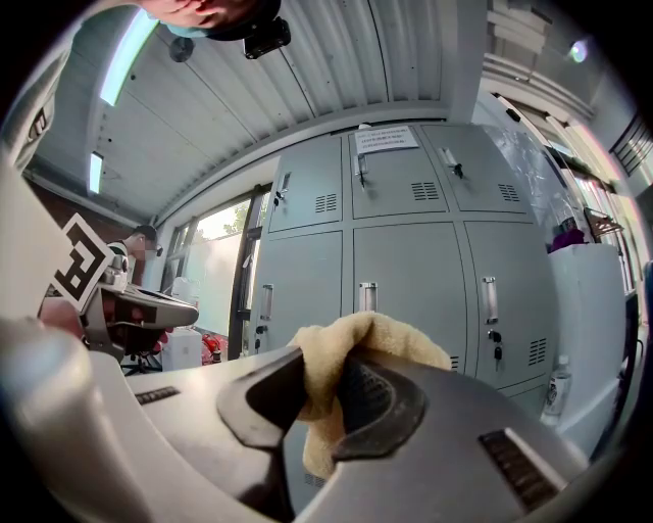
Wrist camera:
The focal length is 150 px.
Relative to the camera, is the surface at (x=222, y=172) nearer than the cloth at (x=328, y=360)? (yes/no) No
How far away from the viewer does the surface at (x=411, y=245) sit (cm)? About 33.9 centimetres
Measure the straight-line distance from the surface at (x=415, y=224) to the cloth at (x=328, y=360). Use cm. About 38.4 centimetres
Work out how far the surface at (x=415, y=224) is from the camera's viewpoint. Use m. About 0.347 metres
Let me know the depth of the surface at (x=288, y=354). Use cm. About 8.2 centimetres
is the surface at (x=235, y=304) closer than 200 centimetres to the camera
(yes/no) Yes
